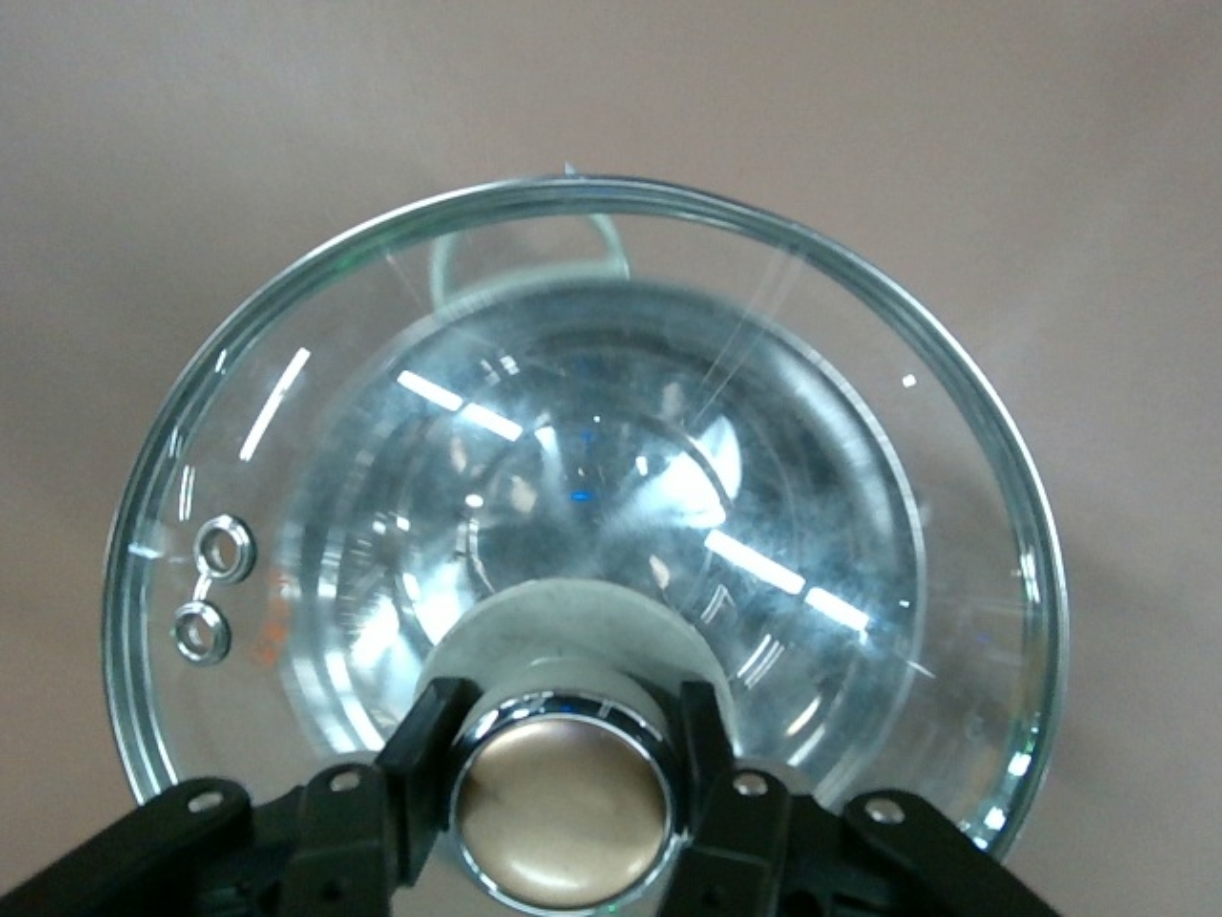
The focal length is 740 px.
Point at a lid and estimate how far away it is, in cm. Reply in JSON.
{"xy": [646, 390], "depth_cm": 23.6}
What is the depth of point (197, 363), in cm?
17.5
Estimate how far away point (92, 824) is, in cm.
41.2
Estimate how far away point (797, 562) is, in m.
0.244
